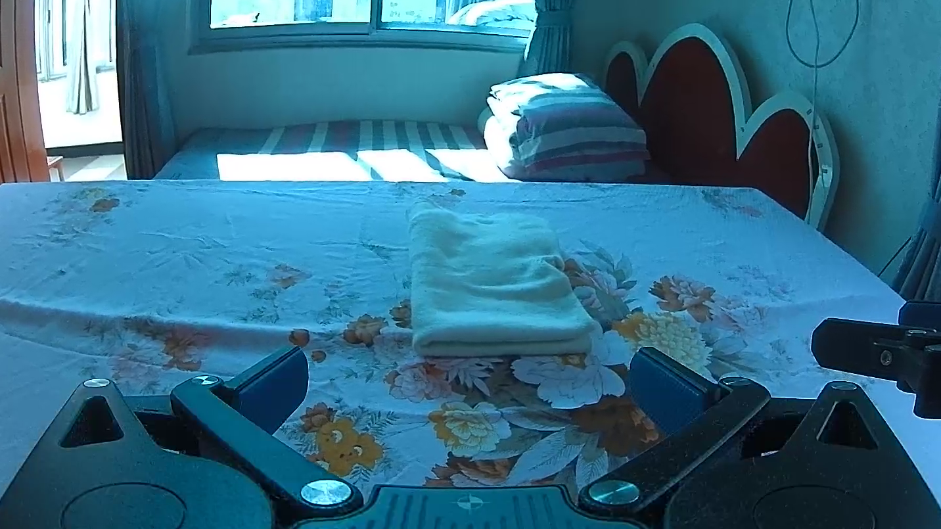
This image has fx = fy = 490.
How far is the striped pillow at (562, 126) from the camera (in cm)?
182.5
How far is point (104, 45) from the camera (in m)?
2.727
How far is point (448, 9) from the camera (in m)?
2.264
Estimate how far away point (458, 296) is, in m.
0.540
